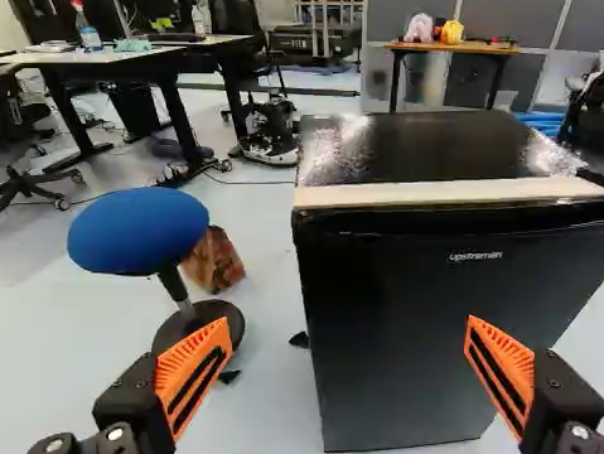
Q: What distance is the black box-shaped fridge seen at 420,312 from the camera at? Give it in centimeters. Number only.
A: 42.9
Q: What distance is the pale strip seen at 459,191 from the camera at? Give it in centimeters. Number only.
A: 36.8
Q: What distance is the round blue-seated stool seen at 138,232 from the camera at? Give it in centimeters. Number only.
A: 71.8
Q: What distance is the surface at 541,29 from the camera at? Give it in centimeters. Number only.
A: 238.5
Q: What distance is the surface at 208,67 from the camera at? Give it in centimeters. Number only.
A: 205.7
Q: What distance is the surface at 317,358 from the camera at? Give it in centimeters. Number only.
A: 51.4
